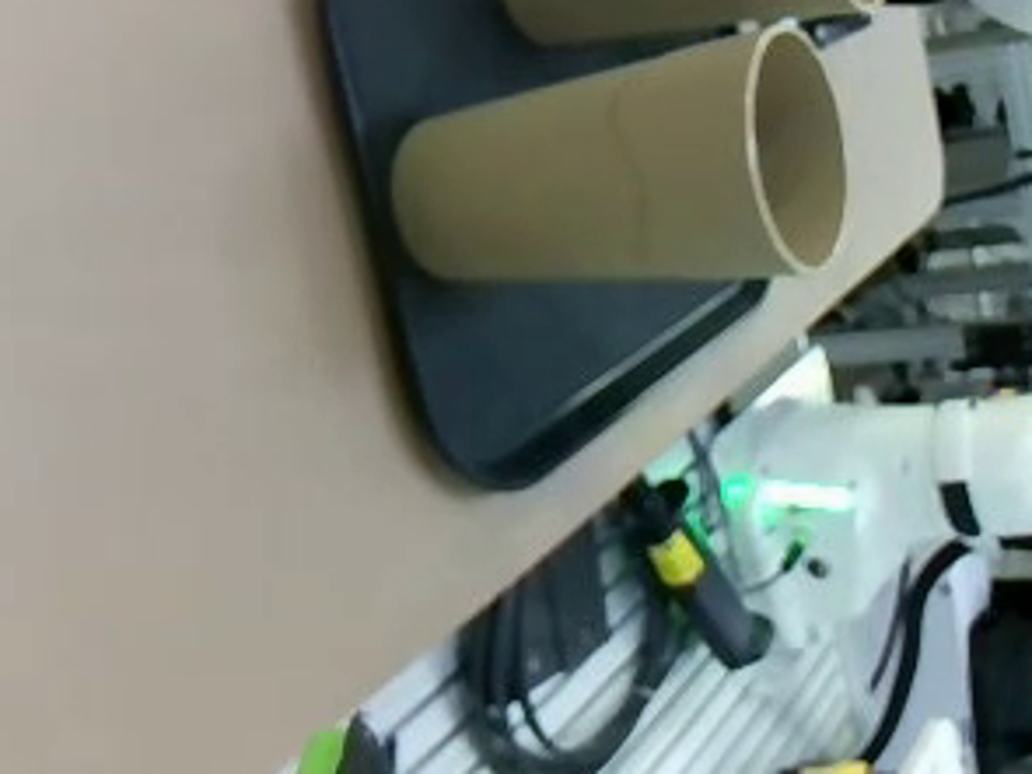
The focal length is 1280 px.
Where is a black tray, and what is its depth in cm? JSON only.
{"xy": [519, 376], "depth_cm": 54.5}
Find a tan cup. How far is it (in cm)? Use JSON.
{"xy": [683, 166], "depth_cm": 40.6}
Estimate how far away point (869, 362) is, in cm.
268.2
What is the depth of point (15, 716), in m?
0.315
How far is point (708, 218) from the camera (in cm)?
40.8
